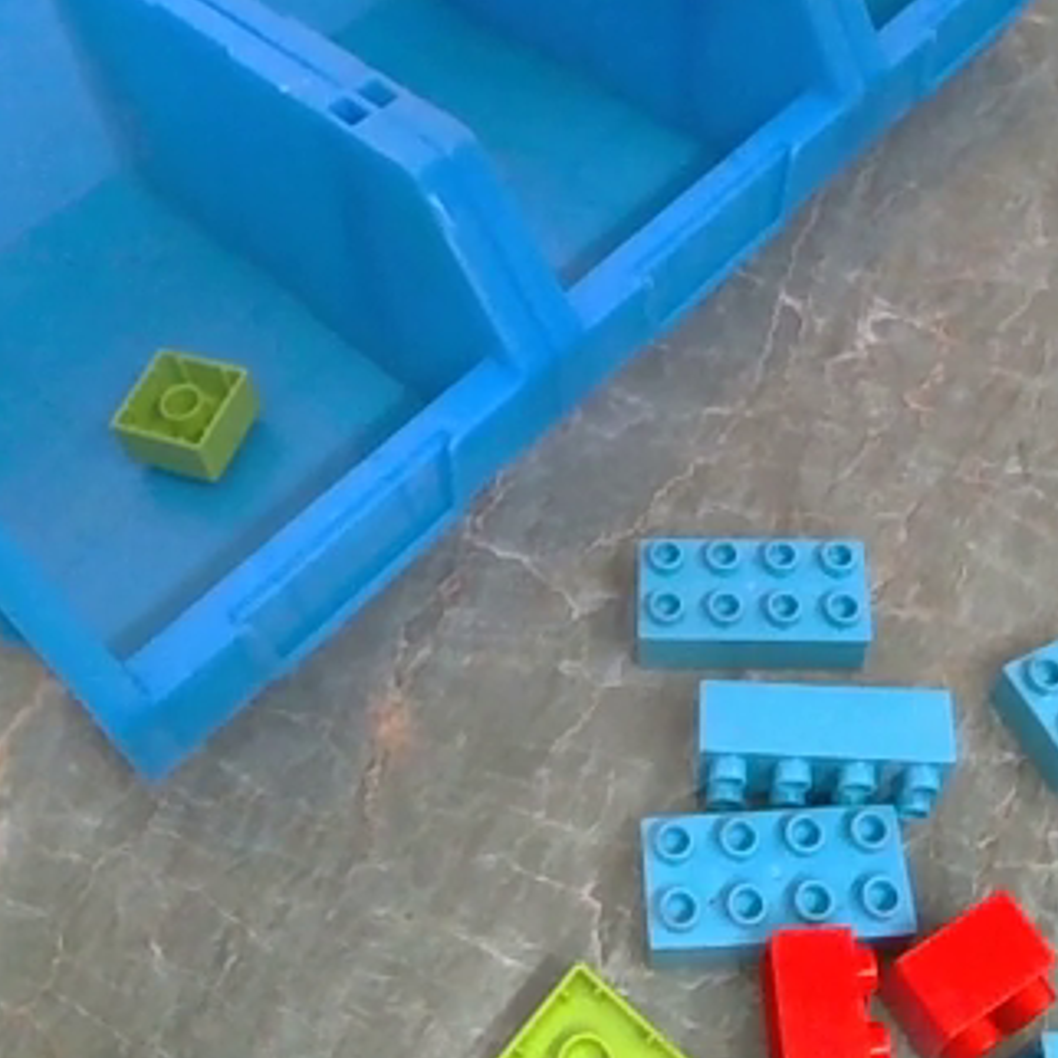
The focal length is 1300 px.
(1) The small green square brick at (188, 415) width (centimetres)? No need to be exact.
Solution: 4 centimetres
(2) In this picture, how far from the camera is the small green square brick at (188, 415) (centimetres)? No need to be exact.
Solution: 40 centimetres
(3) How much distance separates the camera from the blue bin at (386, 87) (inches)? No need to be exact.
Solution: 14 inches
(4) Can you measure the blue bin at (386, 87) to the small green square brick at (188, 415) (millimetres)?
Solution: 121 millimetres
